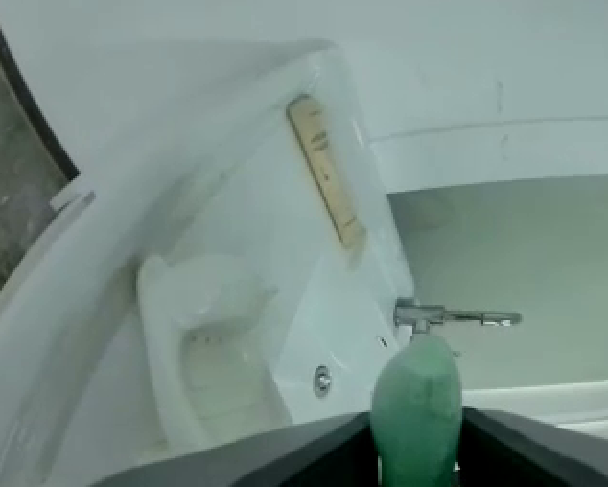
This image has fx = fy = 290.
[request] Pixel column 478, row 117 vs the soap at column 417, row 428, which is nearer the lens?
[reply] The soap at column 417, row 428.
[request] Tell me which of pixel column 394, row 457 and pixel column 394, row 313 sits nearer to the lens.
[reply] Pixel column 394, row 457.
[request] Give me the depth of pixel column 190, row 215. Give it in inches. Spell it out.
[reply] Nine inches.
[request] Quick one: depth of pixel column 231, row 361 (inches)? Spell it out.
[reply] Seven inches.
